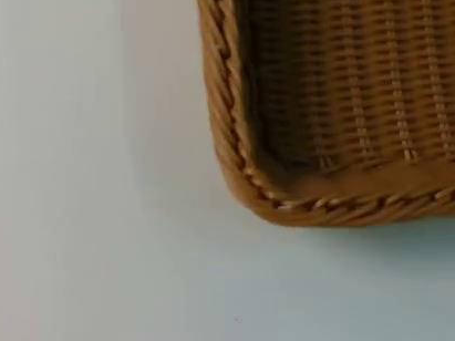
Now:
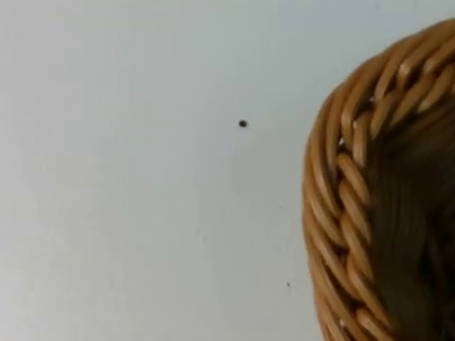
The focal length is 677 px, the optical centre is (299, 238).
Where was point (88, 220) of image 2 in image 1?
out of view
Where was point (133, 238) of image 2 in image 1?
out of view
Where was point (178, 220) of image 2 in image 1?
out of view
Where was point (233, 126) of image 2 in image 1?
out of view
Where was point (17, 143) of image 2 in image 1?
out of view
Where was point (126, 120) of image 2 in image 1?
out of view
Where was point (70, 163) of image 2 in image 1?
out of view
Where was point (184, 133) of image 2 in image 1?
out of view
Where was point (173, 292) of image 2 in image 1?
out of view
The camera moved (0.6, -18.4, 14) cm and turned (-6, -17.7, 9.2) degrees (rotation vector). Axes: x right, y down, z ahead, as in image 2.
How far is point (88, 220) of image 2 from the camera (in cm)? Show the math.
Same point in image 1: out of view, so can't triangulate
Estimated depth ≈ 21.5 cm
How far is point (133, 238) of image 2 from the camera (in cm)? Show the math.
Same point in image 1: out of view, so can't triangulate
Estimated depth ≈ 21.5 cm
